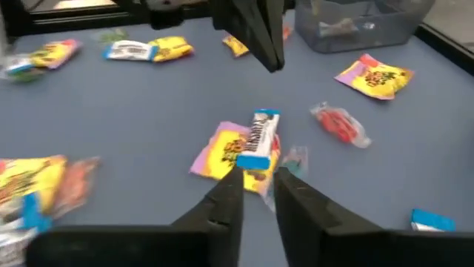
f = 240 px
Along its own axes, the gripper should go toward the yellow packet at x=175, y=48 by 4.6 inches to the left and 2.0 inches up.
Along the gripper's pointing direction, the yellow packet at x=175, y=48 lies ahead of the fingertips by 12.9 inches.
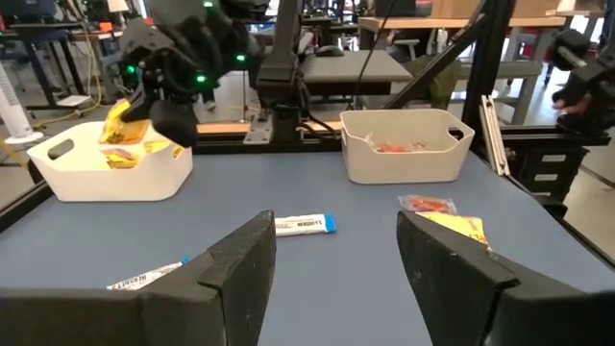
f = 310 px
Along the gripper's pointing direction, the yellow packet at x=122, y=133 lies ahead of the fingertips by 13.4 inches.
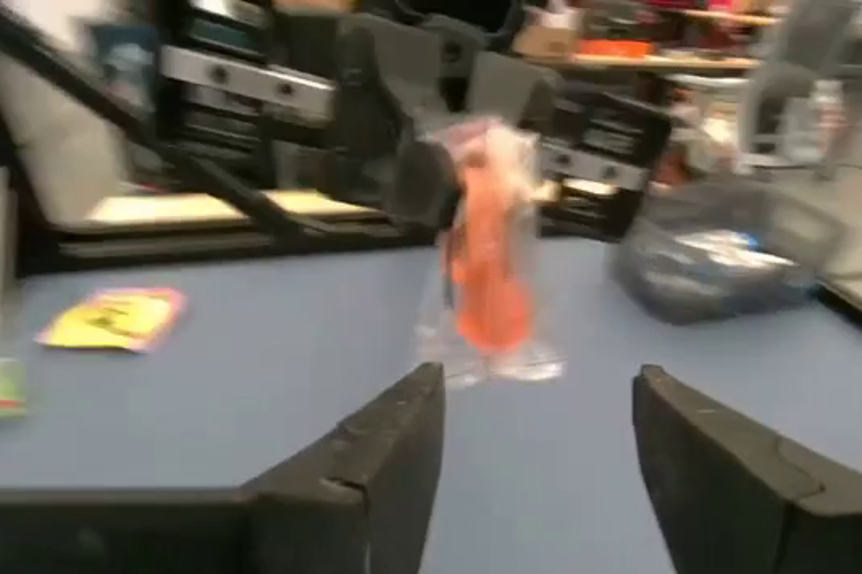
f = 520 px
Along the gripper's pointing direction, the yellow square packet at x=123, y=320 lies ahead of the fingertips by 10.8 inches.
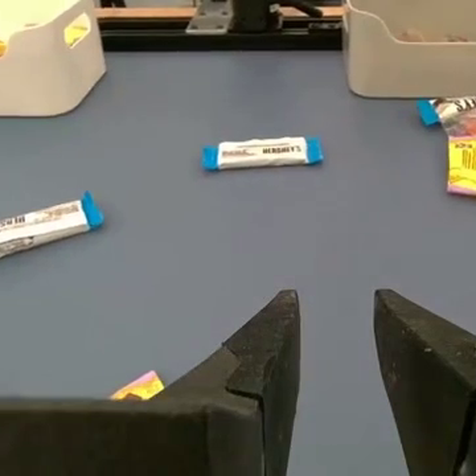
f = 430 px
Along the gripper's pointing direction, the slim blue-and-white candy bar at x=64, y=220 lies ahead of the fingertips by 6.8 inches.
